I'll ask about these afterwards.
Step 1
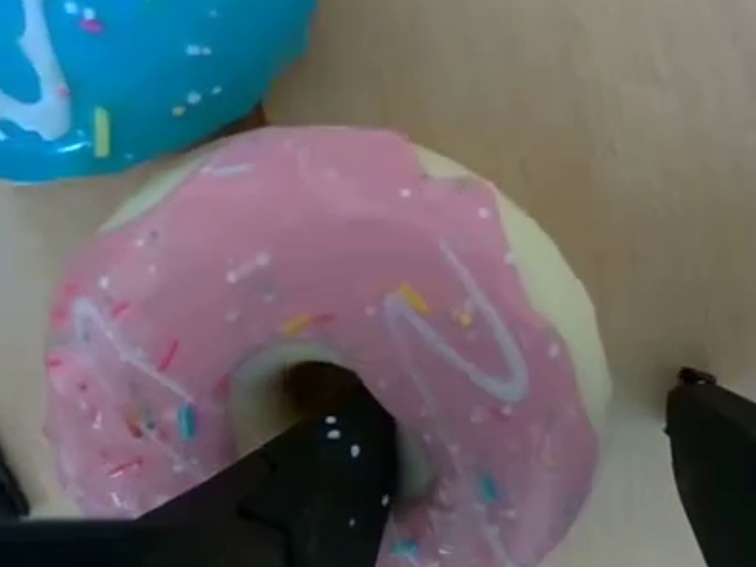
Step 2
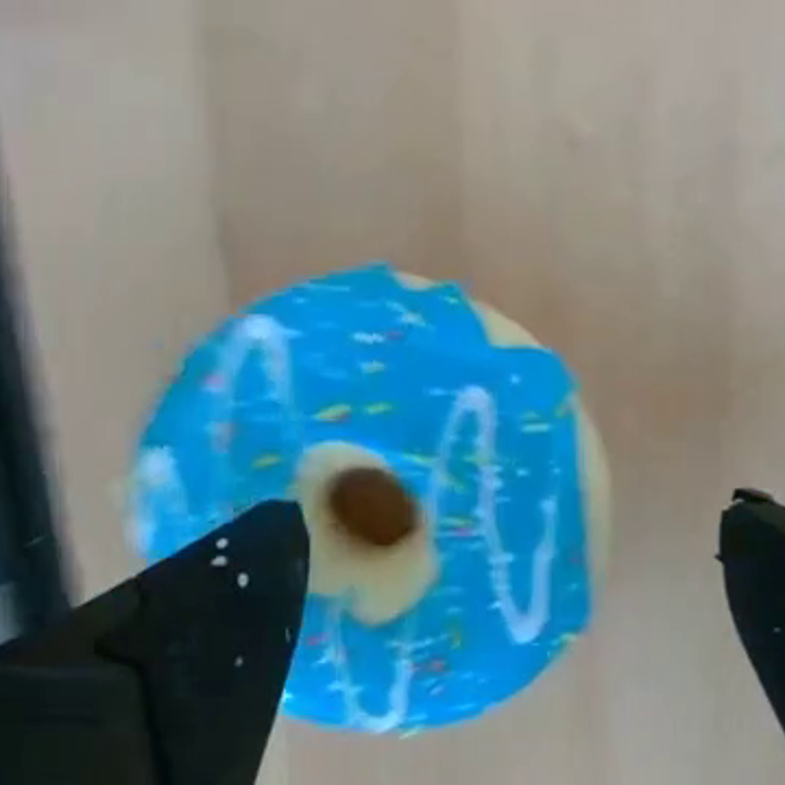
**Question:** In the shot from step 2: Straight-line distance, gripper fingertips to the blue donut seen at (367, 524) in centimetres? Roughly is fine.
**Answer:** 3 centimetres away.

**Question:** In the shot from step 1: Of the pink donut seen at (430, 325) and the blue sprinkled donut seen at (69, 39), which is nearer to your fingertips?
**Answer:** My pick is the pink donut.

